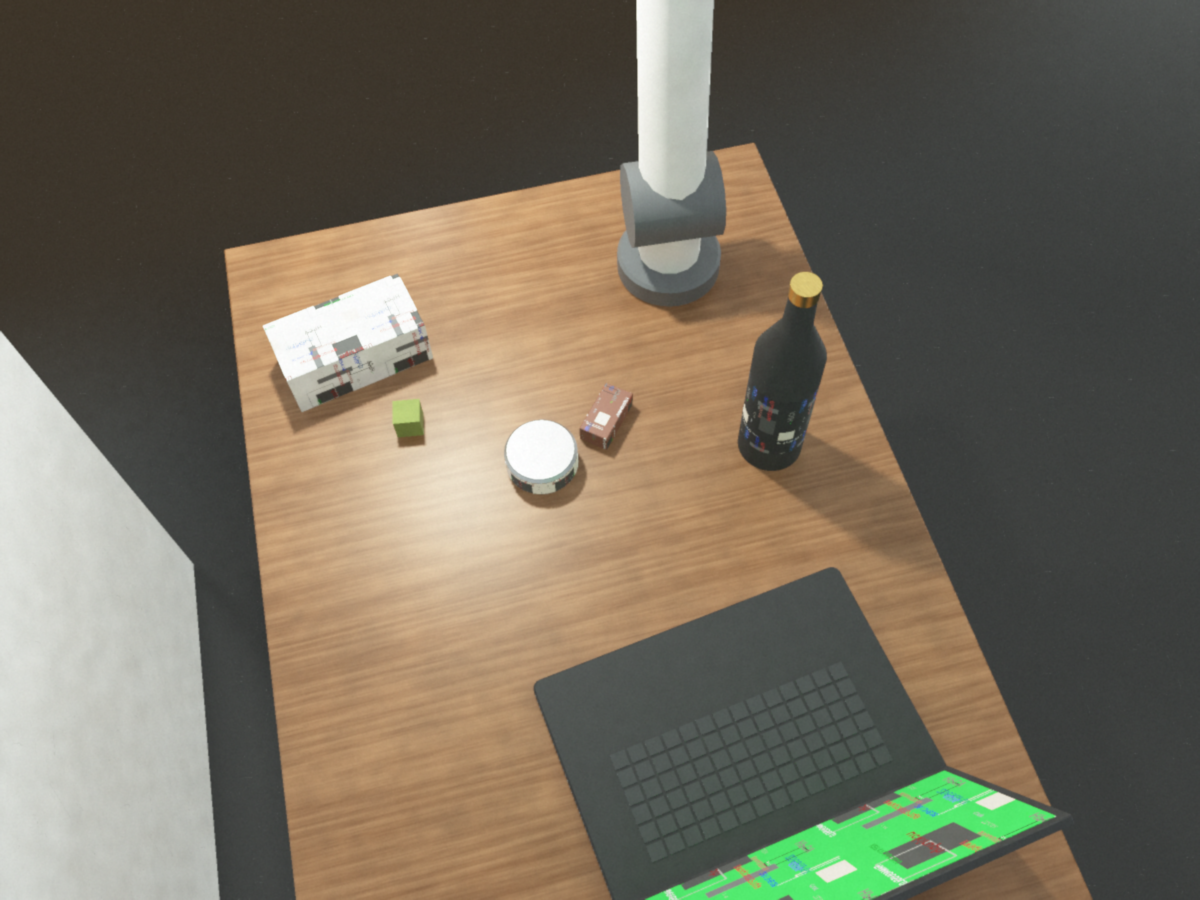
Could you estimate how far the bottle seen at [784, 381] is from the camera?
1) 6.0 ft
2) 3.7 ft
2)
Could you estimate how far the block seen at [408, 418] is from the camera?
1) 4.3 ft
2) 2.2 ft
1)
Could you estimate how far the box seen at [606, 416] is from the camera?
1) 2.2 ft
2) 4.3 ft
2)
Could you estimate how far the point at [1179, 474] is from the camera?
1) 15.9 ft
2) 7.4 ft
2)
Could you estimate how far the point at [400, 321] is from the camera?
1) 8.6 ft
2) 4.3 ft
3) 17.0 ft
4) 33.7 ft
2)
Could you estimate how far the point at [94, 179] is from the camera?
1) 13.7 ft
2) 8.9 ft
2)
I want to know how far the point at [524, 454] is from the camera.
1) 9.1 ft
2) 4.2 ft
2)
